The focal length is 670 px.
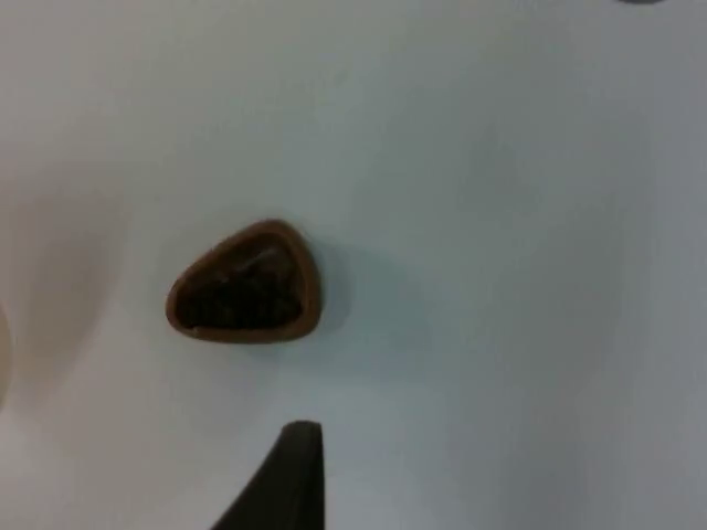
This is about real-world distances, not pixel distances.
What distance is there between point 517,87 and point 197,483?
1.025 feet

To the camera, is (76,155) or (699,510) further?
(76,155)

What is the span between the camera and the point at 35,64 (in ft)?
1.480

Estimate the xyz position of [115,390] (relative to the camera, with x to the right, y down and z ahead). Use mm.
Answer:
(-143, 64, 410)

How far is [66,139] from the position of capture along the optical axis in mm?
440

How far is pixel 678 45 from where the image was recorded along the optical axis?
16.83 inches

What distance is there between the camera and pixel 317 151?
429mm

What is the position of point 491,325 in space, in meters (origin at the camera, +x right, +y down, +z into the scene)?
(0.083, 0.024, 0.403)

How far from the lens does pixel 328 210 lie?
1.383ft

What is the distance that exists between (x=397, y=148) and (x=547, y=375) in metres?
0.167

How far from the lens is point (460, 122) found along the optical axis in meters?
0.427

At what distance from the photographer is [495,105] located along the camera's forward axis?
1.402 ft

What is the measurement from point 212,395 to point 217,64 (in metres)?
0.215

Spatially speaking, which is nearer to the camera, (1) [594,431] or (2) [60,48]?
(1) [594,431]

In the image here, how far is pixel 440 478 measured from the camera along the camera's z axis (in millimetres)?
390

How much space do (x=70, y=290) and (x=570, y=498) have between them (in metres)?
0.323

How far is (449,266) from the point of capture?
41.1 centimetres

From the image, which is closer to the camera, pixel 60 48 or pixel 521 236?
pixel 521 236

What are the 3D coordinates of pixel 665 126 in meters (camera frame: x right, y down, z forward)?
(0.193, -0.097, 0.419)

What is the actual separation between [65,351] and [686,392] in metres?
0.368

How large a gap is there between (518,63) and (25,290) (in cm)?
34.1
